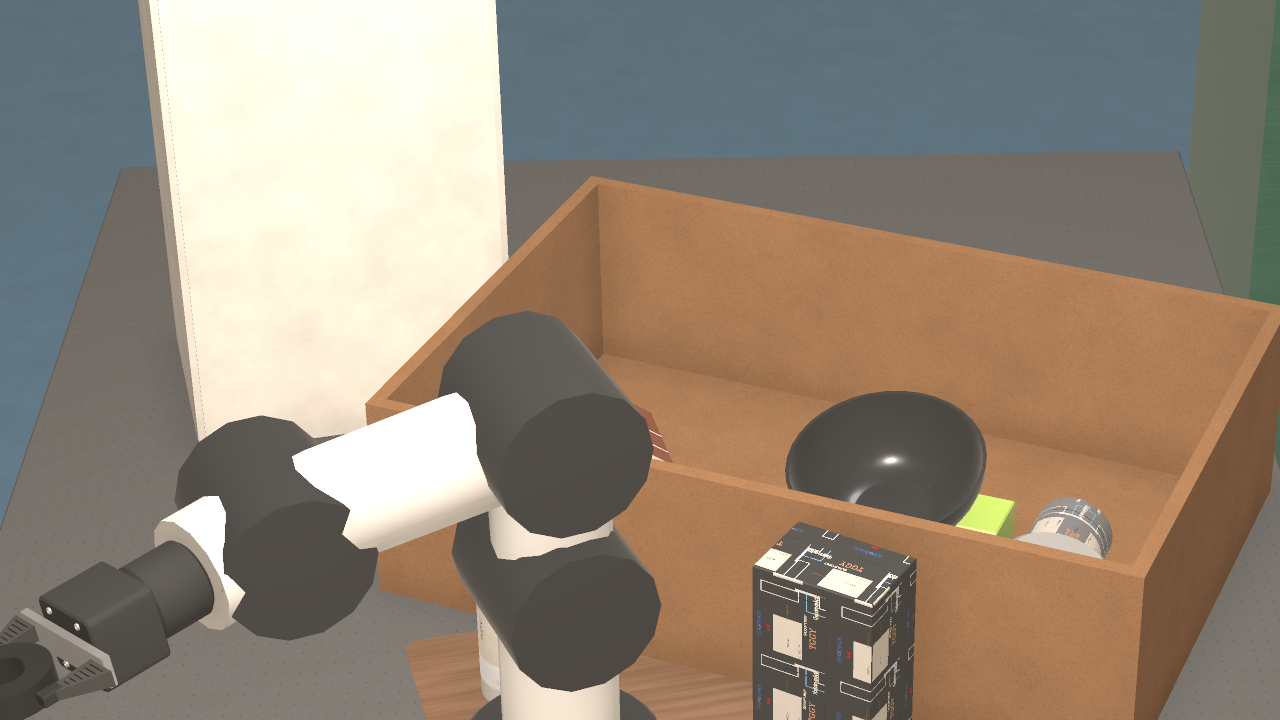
Please estimate how far the spot at <109, 574> lies from the bowl near <892, 456>. In feet, please. Reply in plain English.
Between the spot at <109, 574> and the bowl near <892, 456>, the distance is 2.3 ft.
I'd like the distance from the camera to the bowl near <892, 456>. In feet, please. Reply in plain English.
Along the camera's viewing axis, the bowl near <892, 456> is 7.9 ft out.
What's the range from the camera to the spot at <1124, 250>? In feet, please. Reply in plain English.
Relative to the camera, the spot at <1124, 250> sits at a depth of 9.2 ft.
How far is the spot at <799, 447> from me, looking through this camera? In feet, please. Reply in plain English.
From the lens, the spot at <799, 447> is about 7.8 ft away.
I want the one farther from the camera, the spot at <860, 14> or the spot at <1018, 701>. Reply in plain English.
From the camera's viewpoint, the farther of the spot at <860, 14> and the spot at <1018, 701> is the spot at <860, 14>.
Give me the depth of the spot at <927, 221>. In feet, please. Reply in plain English.
The distance from the camera to the spot at <927, 221> comes out to 9.4 ft.
